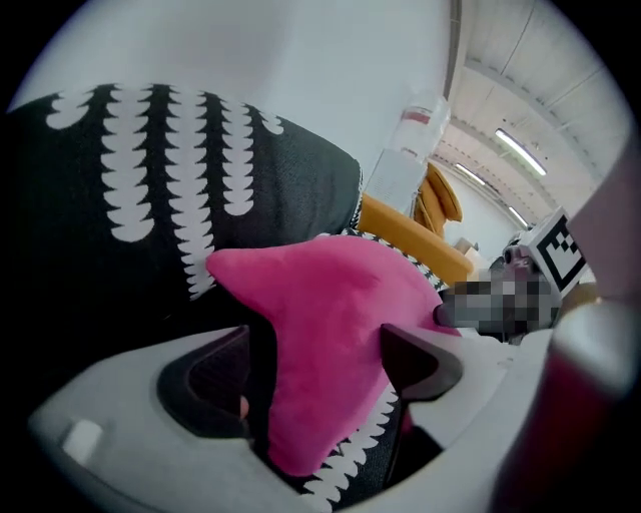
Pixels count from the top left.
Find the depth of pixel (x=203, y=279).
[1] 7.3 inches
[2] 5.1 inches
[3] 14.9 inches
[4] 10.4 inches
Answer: 1
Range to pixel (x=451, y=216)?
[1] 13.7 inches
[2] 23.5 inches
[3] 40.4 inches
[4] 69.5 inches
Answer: 3
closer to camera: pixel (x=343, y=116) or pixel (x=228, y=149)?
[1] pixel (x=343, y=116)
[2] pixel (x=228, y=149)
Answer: 2
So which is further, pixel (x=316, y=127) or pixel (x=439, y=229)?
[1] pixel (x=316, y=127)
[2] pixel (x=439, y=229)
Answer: 2
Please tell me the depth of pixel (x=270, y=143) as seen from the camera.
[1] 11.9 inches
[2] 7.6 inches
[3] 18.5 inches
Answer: 2
